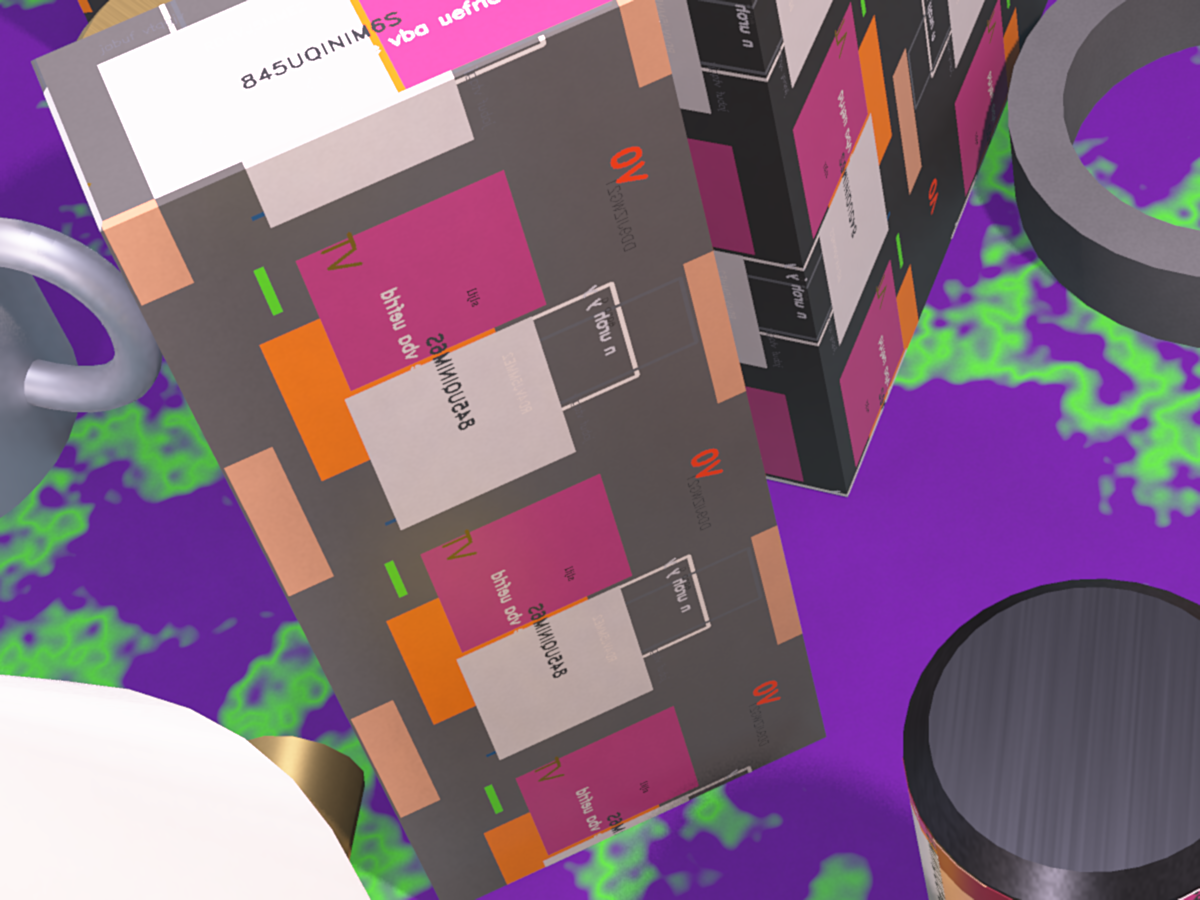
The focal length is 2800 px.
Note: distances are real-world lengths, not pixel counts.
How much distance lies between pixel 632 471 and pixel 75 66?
0.387 ft

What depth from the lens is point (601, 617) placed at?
1.591 feet

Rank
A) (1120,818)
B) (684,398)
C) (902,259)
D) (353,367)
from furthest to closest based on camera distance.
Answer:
(902,259)
(684,398)
(353,367)
(1120,818)

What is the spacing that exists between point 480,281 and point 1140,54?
266mm

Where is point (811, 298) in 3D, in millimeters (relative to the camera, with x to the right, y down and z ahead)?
(40, -28, 525)

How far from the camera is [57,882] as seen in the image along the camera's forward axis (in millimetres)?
243

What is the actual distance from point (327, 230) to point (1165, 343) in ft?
0.824

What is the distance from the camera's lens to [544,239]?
0.408 meters

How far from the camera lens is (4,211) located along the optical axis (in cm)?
66.9

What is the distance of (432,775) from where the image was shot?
50.1 cm

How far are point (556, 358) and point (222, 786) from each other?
165 mm

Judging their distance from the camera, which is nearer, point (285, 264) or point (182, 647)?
point (285, 264)

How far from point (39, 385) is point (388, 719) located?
159 mm

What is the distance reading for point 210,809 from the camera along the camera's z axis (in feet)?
0.879

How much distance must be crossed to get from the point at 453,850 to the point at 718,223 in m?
0.127

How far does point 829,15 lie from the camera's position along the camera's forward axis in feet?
1.638

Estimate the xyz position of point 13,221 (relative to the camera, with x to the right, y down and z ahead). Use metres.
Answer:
(-0.118, -0.046, 0.562)

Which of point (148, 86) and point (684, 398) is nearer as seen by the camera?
point (148, 86)

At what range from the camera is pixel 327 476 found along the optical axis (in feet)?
1.405

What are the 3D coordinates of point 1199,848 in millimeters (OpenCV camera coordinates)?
(80, 53, 374)

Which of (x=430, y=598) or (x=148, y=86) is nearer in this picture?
(x=148, y=86)

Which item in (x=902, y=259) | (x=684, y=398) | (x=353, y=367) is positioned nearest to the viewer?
(x=353, y=367)

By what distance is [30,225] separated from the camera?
1.842ft
